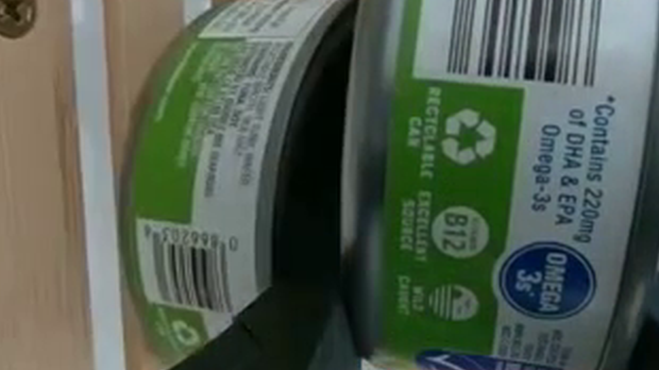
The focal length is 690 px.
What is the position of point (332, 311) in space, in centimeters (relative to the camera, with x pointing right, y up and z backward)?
(0.1, -1.4, -7.9)

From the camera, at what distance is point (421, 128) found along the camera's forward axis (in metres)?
0.068

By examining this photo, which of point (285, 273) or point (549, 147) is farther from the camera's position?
point (285, 273)

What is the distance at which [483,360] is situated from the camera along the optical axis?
0.255 ft

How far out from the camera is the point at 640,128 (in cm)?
6.4

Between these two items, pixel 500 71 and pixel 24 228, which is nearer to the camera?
pixel 500 71

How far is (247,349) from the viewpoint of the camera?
7.0cm

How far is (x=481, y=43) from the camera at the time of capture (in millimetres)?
66

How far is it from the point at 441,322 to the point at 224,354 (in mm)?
23

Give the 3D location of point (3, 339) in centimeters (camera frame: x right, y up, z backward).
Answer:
(-4.7, -2.2, -10.6)

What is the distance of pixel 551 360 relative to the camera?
75mm

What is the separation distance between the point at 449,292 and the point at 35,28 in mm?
73

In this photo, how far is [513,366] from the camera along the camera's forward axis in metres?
0.077

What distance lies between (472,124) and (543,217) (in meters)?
0.012

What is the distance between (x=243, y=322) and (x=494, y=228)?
0.095 feet

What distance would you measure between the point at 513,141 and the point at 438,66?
0.010 meters

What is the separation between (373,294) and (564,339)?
0.84 inches

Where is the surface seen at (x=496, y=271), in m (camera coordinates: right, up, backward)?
(0.017, -0.009, -0.071)

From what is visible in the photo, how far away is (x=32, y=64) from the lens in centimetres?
10.5

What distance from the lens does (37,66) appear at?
0.348 feet

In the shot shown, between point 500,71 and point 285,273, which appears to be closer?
point 500,71
